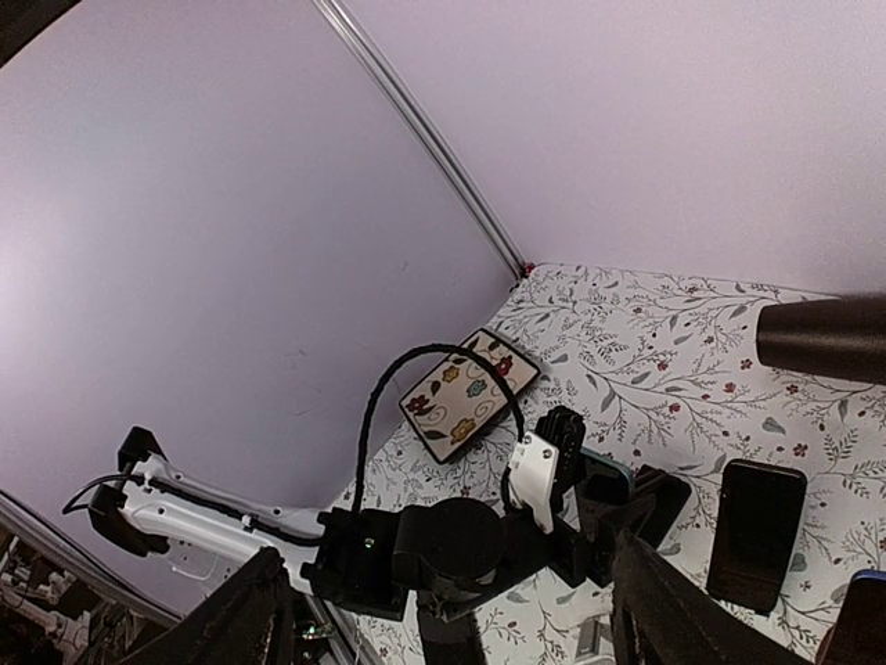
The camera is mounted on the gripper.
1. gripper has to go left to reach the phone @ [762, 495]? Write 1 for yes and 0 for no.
0
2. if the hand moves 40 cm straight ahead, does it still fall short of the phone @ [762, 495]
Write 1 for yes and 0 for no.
0
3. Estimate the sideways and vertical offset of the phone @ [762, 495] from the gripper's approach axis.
right by 24.2 cm and down by 15.0 cm
